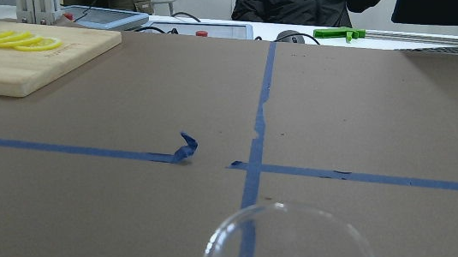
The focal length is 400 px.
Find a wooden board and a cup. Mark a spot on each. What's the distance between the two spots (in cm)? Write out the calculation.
Wooden board: at (11, 73), depth ≈ 40.9 cm
Cup: at (275, 249), depth ≈ 21.9 cm
Difference in the image plane ≈ 27.8 cm
Depth difference = 40.9 − 21.9 = 19.0 cm
Straight-line distance = √(difference in the image plane² + depth difference²) = √(27.8² + 19.0²) = 33.7 cm
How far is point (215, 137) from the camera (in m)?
0.34
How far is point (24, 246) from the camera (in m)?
0.21
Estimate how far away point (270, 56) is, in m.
0.58
